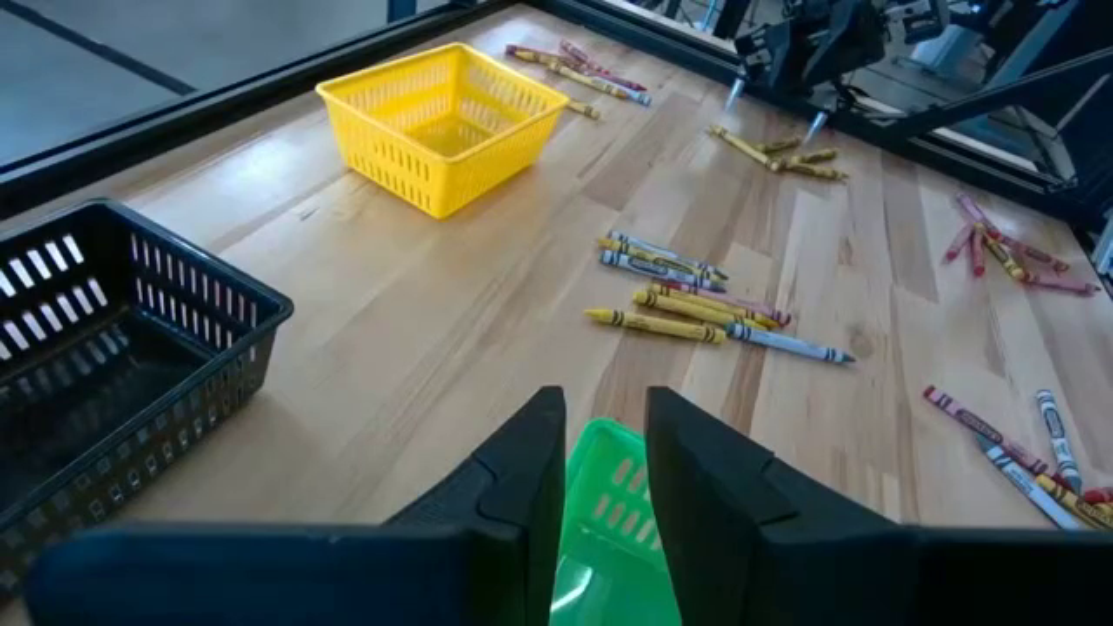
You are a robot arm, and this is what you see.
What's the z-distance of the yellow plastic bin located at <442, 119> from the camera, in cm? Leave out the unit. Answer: 46.9
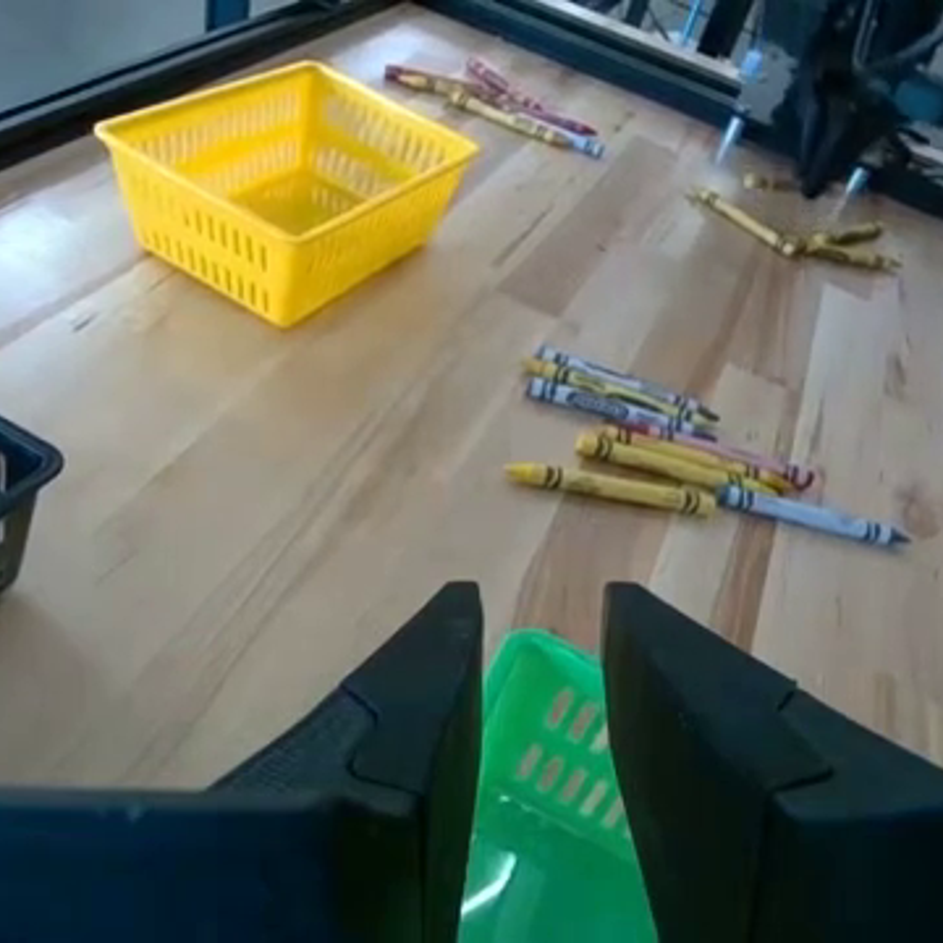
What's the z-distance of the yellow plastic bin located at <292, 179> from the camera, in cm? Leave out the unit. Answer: 46.8
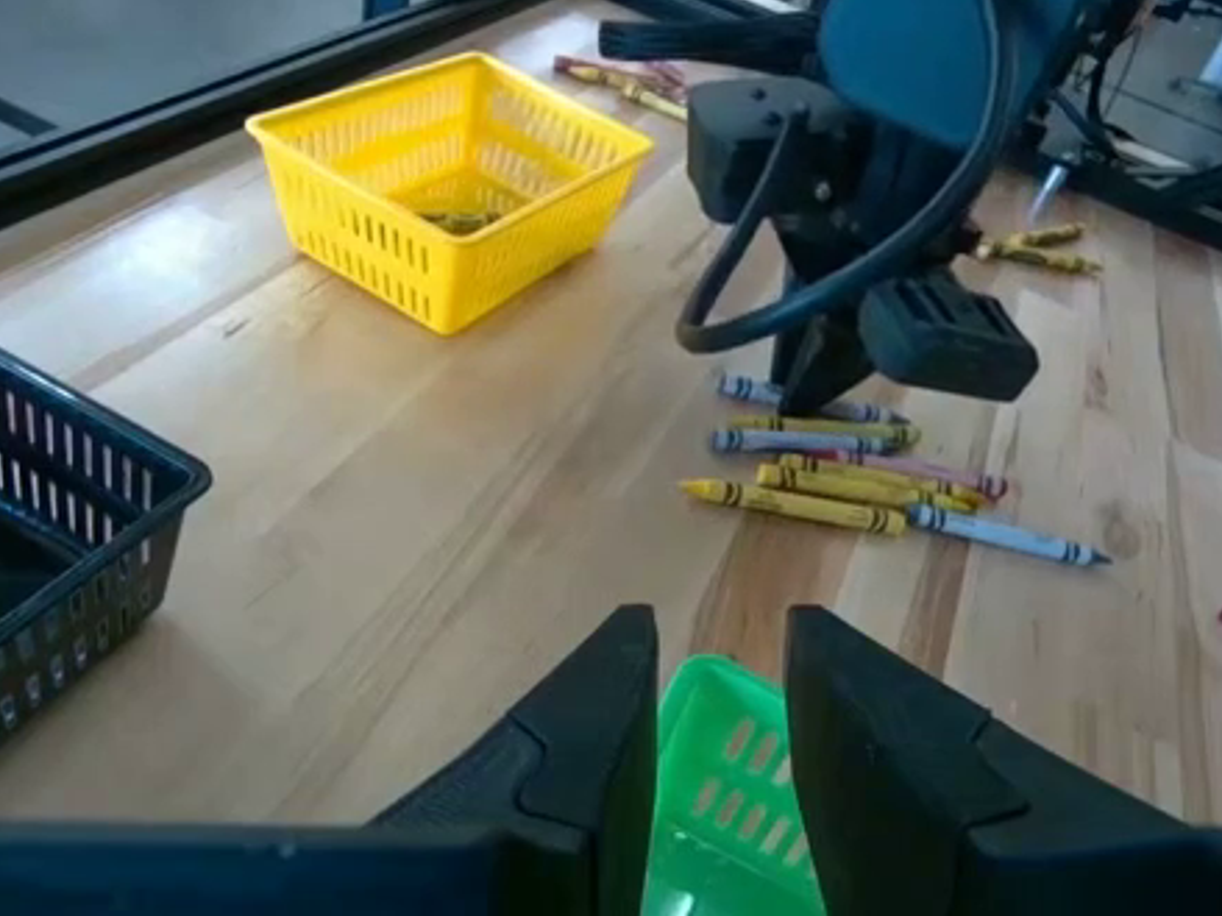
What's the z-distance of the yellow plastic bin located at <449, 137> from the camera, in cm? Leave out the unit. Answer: 46.1
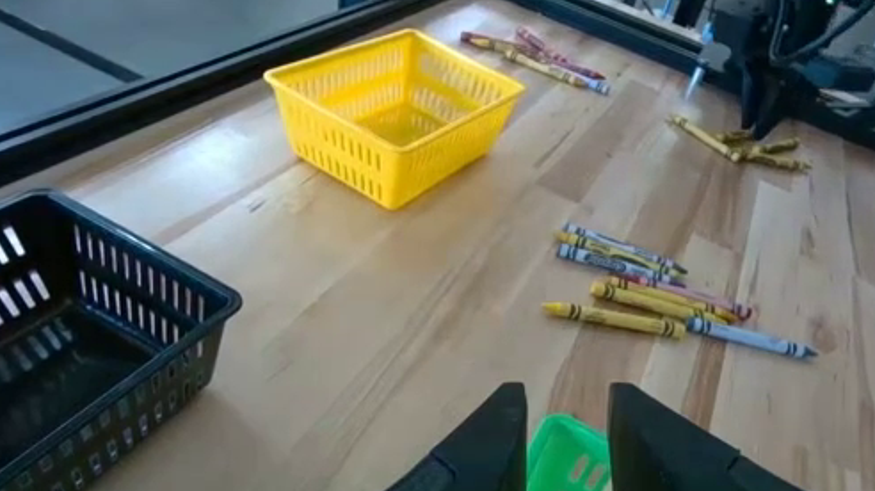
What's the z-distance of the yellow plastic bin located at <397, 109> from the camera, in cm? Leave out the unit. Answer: 46.8
